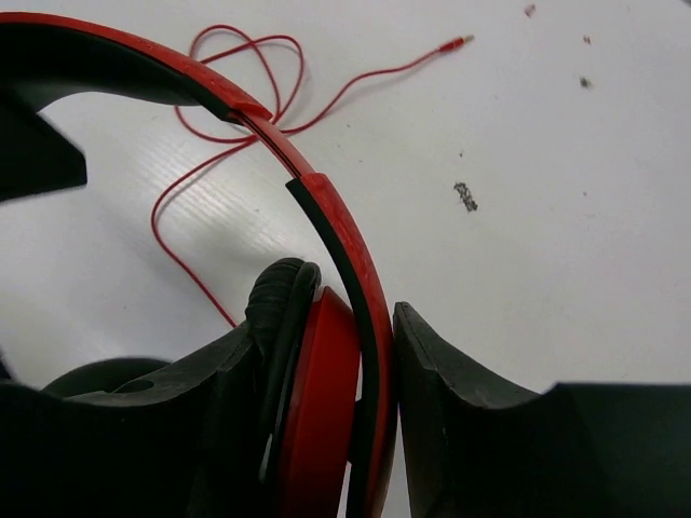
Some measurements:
What distance is the surface at x=72, y=359 from the camera at? Roughly 32.5 centimeters.
distance from camera to the surface at x=187, y=302? 33.9 centimeters, roughly.
How far from the camera would you say the surface at x=146, y=208 is? About 34.7 centimeters.
closest to cam between the surface at x=543, y=172 and the surface at x=375, y=386? The surface at x=375, y=386 is the nearer one.
Which is nearest the camera out of the surface at x=588, y=366 and the surface at x=212, y=444? I'd say the surface at x=212, y=444.
Find the real distance, not the image one, between the surface at x=588, y=366 and the surface at x=543, y=172. About 17.5 centimeters apart.
How much distance lies between the surface at x=146, y=208 and the surface at x=212, y=444, point to point? Around 32.2 centimeters.
